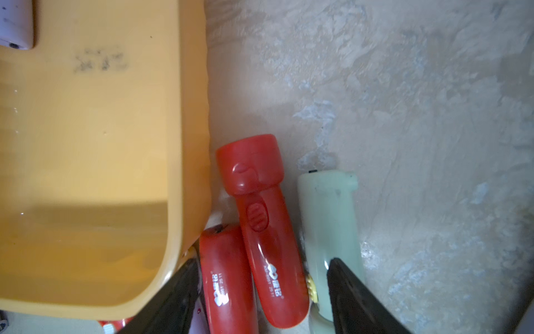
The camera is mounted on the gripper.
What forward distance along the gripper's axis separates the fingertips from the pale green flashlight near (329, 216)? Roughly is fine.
~3 cm

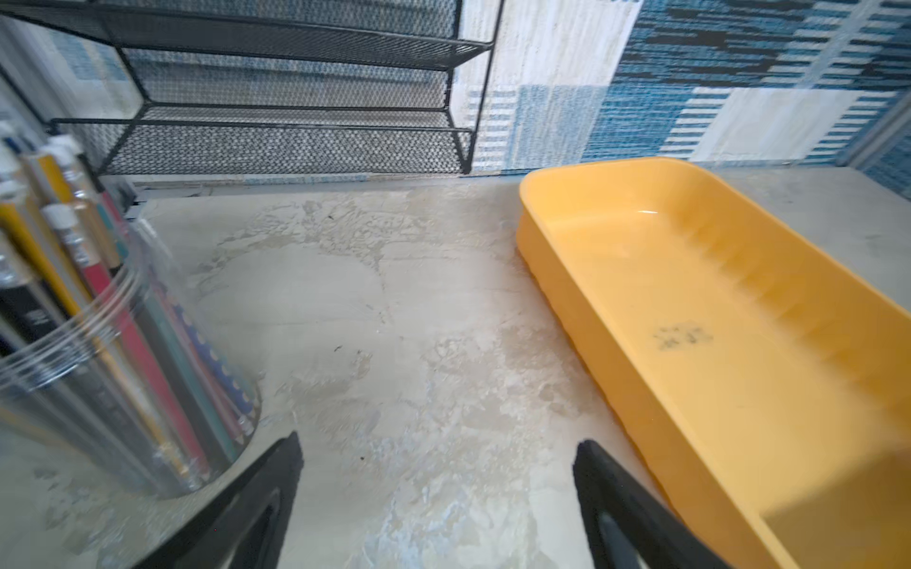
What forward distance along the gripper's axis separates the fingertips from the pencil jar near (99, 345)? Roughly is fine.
~3 cm

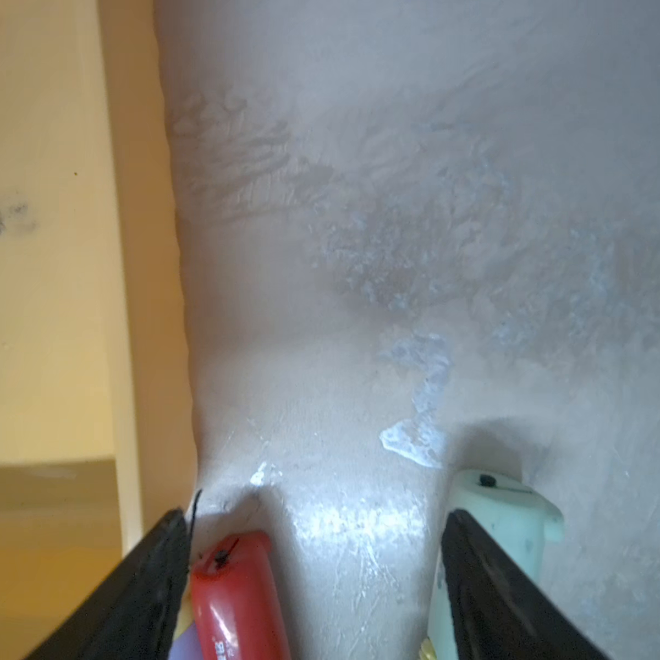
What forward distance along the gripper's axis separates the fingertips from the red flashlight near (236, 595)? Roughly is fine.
~3 cm

